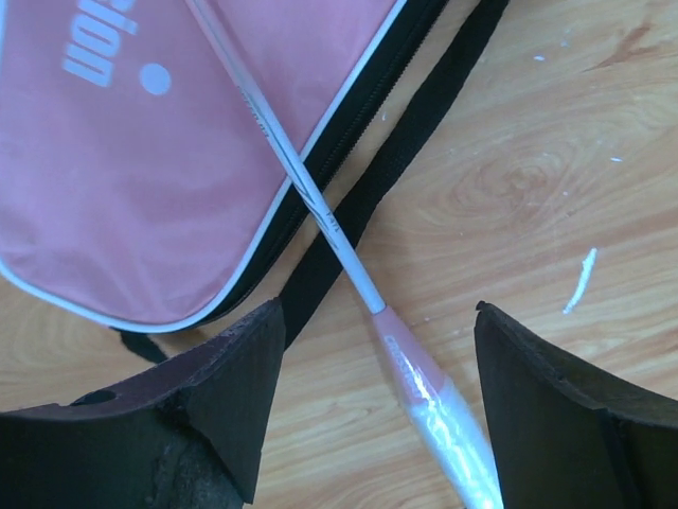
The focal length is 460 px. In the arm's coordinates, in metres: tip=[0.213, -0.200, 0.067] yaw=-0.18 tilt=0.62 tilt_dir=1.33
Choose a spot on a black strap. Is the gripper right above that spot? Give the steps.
Black strap: pixel (314, 276)
Going straight down, the gripper lands at: (375, 277)
Error right in the image: about -0.026 m
Error up in the image: about -0.003 m
Image right, in the arm's axes = (cos(yaw), sin(yaw)) = (cos(-0.18), sin(-0.18)) = (0.984, -0.179)
Image up, in the arm's axes = (-sin(yaw), cos(yaw)) = (0.179, 0.984)
Move = error right * image right + error up * image up = -0.026 * (0.984, -0.179) + (-0.003) * (0.179, 0.984) = (-0.026, 0.002) m
Target = tip + move = (0.213, -0.200) + (-0.026, 0.002) = (0.187, -0.198) m
Length of the move = sqrt((-0.026)^2 + 0.002^2) = 0.026 m
Lined up (within 0.02 m)? 0.026 >= 0.02, so no
